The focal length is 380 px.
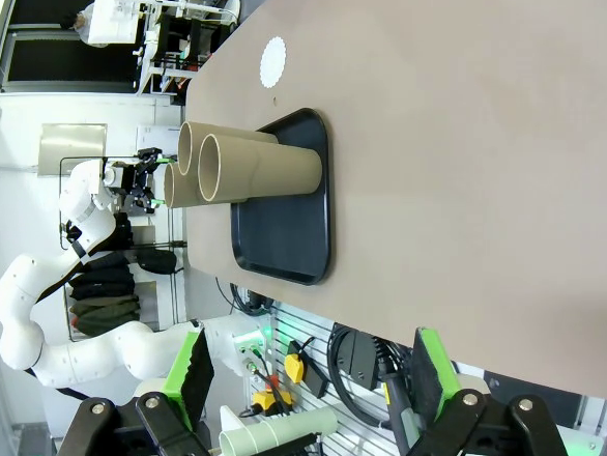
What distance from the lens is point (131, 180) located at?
794mm

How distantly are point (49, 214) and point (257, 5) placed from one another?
302.0 centimetres

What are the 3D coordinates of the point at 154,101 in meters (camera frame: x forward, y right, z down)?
(3.929, -1.720, -1.476)

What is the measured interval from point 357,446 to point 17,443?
15.379 feet

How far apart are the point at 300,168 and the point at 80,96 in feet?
13.519

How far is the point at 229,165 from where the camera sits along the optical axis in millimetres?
439

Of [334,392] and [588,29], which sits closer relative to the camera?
[588,29]

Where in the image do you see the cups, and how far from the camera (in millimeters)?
[258,170], 465 millimeters

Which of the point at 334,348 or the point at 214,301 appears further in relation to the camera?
the point at 214,301

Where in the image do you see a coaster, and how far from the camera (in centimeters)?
(270, 62), 64.8 centimeters

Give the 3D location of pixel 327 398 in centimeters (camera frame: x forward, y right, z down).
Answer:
(79.2, 5.6, 38.9)

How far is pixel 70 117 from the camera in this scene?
3456 mm

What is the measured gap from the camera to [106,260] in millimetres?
3594

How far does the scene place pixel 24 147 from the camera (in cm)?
320.6

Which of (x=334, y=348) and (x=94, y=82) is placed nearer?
(x=334, y=348)

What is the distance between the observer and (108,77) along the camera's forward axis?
3.666 m

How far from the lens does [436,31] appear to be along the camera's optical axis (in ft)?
1.135

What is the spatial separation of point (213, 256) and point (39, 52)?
4.159m

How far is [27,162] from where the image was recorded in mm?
3240
